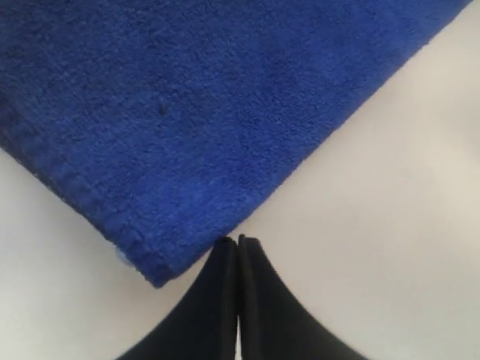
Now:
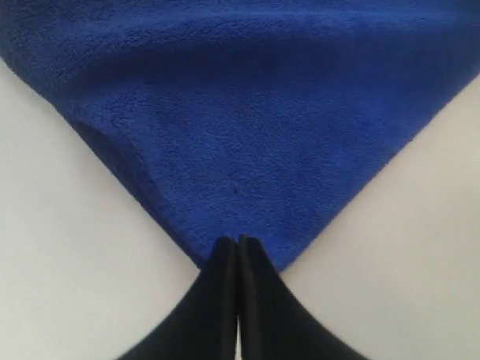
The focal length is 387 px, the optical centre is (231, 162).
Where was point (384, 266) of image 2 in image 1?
[387, 189]
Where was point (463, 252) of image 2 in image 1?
[472, 169]
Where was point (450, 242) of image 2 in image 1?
[461, 159]
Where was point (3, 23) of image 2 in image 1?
out of view
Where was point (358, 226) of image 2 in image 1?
[363, 142]
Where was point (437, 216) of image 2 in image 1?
[453, 127]
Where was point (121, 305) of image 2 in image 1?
[38, 261]
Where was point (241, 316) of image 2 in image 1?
on the gripper
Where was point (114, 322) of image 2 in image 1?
[29, 285]
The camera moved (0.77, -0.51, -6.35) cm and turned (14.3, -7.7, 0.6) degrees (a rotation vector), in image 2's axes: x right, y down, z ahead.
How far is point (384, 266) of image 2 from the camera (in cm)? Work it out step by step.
Match in image 1: (387, 189)
Lens distortion: small
With the camera's turn undone = (387, 189) rotated by (-14.3, 7.7, -0.6) degrees = (463, 293)
Parallax in x = 463 - 384 = 79 px
Pixels from centre = 463 - 231 = 232 px
Depth = (focal length · move right - pixels from centre · move ahead) / parallax = (387 · 0.77 - 232 · (-6.35)) / 79 = (297.99 - (-1473.2)) / 79 = 1771.19 / 79 = 22.4 cm
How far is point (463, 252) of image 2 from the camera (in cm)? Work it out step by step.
Match in image 1: (472, 169)
Lens distortion: small
With the camera's turn undone = (472, 169) rotated by (-14.3, 7.7, -0.6) degrees = (564, 271)
Parallax in x = 564 - 463 = 101 px
Pixels from centre = 564 - 231 = 333 px
Depth = (focal length · move right - pixels from centre · move ahead) / parallax = (387 · 0.77 - 333 · (-6.35)) / 101 = (297.99 - (-2114.55)) / 101 = 2412.54 / 101 = 23.9 cm
